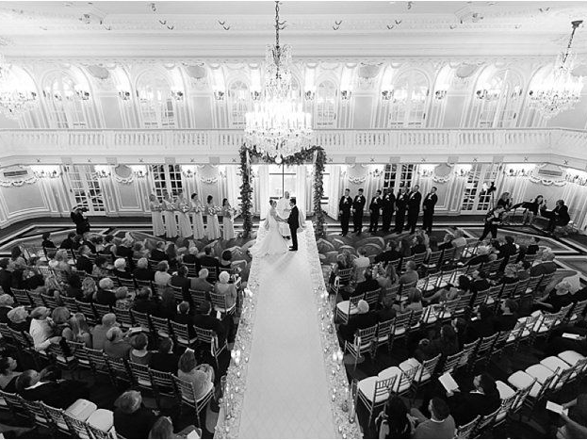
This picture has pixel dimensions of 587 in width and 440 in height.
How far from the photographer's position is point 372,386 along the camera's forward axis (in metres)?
5.65

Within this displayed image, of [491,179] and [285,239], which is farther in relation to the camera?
[491,179]

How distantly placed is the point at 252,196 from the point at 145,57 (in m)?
7.52

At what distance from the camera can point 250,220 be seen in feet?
45.1

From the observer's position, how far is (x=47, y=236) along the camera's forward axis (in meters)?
10.8

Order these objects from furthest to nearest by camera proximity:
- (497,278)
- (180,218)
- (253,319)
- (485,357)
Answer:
(180,218) → (497,278) → (253,319) → (485,357)

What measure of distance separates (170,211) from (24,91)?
20.4 feet

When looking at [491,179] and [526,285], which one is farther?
[491,179]

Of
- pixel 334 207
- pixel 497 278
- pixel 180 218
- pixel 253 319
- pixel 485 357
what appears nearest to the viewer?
pixel 485 357

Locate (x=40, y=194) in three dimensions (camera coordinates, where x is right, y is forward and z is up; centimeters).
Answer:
(-1280, 1573, 128)

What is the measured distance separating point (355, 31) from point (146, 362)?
1277cm

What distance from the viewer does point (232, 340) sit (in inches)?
297

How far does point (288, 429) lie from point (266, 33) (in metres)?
12.7

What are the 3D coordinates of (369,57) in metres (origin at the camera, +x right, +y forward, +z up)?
(3.06, 12.87, 6.54)

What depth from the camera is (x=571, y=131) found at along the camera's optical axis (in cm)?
1381

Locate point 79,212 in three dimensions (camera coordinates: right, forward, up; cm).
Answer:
(-866, 1260, 30)

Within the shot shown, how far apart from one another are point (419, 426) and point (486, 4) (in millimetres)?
11072

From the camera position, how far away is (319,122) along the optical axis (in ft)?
51.3

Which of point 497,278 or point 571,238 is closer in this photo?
point 497,278

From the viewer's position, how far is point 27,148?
14.1 metres

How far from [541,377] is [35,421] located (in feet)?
29.1

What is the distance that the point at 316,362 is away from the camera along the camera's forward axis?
6630mm

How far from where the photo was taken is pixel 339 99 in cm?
1520
